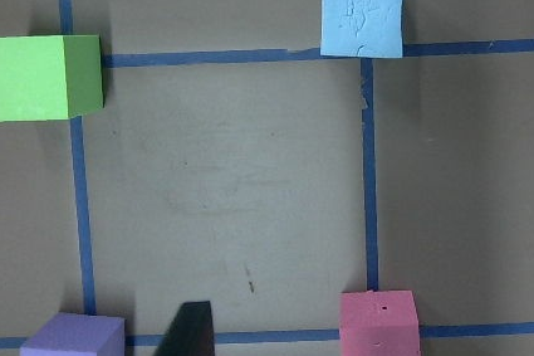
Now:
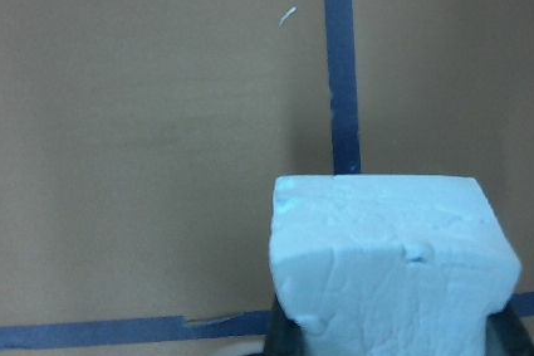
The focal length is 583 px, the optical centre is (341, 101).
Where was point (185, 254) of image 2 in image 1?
[289, 18]
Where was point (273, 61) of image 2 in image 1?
out of view
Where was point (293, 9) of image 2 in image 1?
out of view
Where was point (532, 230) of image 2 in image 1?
[449, 11]
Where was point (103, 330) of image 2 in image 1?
[249, 54]
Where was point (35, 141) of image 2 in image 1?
out of view
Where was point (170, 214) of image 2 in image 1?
out of view
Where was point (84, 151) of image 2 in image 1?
out of view
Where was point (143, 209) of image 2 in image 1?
out of view
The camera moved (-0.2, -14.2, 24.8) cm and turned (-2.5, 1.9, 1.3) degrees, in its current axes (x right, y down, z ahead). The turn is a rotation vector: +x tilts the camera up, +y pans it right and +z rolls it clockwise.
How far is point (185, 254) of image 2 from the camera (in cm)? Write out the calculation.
Match in image 1: (289, 18)
Lens distortion: small
With the camera's turn undone = (289, 18) rotated by (2.5, -1.9, -1.3) degrees = (267, -7)
Shift in y = -7 − 254 = -261 px
Pixels from centre = -7 − 101 = -108 px
Depth = (focal length × move down − pixels from centre × move ahead) ÷ shift = (583 × (-14.2) − (-108) × 24.8) ÷ (-261) = (-8278.6 − (-2678.4)) ÷ (-261) = -5600.2 ÷ (-261) = 21.5 cm
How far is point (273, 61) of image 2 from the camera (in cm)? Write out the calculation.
Match in image 1: out of view, so can't triangulate
Depth by eye ≈ 20.4 cm
